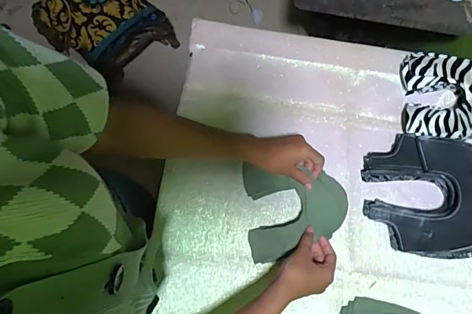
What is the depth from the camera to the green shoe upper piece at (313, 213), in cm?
62.5
